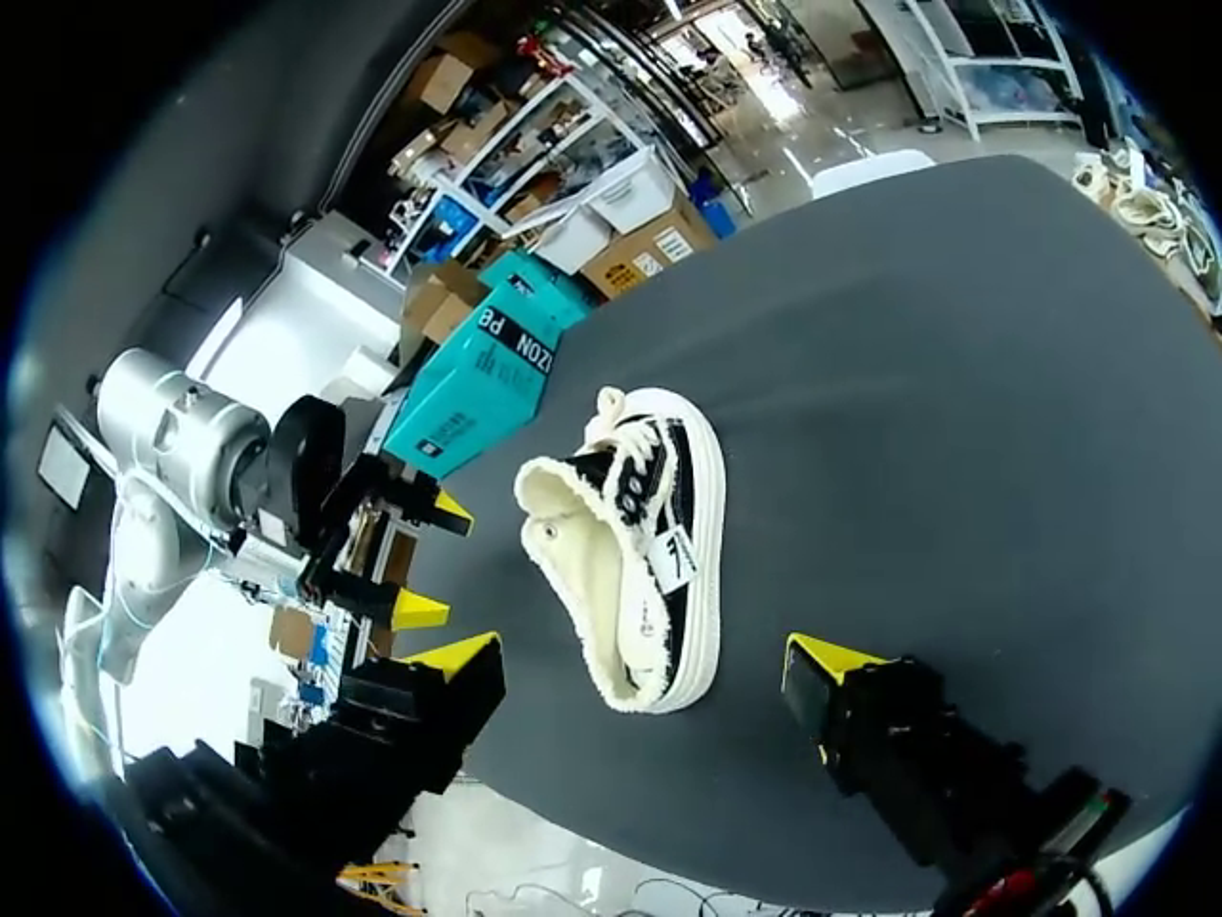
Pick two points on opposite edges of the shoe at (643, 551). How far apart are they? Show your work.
Real size ≈ 13.0 cm
Opposite edges: (527, 551), (718, 551)
Apparent size = 718 - 527 = 191 px
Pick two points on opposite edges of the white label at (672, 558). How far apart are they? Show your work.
Real size ≈ 3.5 cm
Opposite edges: (661, 533), (685, 585)
Apparent size = √((685 - 661)² + (585 - 533)²) = 57 px
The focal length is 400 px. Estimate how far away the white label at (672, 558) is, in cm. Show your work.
Distance from the camera = focal length × real size / apparent size = 400 × 3.5 / 57 = 24.6 cm
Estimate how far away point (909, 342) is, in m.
0.243
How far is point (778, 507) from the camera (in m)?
0.268
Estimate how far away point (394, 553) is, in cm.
122.4
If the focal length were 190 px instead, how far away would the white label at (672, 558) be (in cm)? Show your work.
Distance from the camera = focal length × real size / apparent size = 190 × 3.5 / 57 = 11.7 cm
